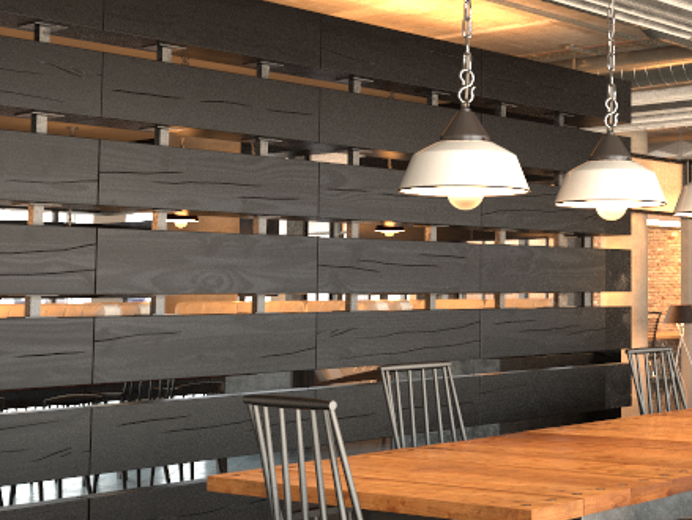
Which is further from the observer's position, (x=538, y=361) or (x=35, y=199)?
(x=538, y=361)

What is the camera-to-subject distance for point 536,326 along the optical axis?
8.11 m

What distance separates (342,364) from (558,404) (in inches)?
70.7

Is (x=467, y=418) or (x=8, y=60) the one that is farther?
(x=467, y=418)

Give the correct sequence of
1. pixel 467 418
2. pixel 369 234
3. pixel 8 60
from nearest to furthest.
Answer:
1. pixel 8 60
2. pixel 467 418
3. pixel 369 234

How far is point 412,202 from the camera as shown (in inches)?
292

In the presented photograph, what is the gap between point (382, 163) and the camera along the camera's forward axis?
1020 centimetres

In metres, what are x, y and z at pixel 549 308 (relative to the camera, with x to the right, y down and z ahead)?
(1.26, 0.31, 8.19)

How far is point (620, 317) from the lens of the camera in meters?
8.69

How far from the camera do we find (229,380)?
668 centimetres

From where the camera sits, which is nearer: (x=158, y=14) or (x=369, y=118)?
(x=158, y=14)

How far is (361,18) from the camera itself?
880 centimetres

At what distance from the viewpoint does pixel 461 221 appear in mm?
7679

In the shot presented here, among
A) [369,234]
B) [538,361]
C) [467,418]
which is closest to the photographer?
[467,418]

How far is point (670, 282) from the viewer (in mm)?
19508

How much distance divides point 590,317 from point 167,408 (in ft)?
10.3

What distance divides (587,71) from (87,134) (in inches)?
188

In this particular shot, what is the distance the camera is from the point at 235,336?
261 inches

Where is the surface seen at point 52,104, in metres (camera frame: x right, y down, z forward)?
(-1.19, -0.67, 6.04)

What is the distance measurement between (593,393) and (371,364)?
1945 mm

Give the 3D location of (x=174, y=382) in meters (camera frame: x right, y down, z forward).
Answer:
(-0.74, 0.55, 6.49)

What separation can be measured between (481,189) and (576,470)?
812 mm

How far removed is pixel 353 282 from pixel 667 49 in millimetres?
3142
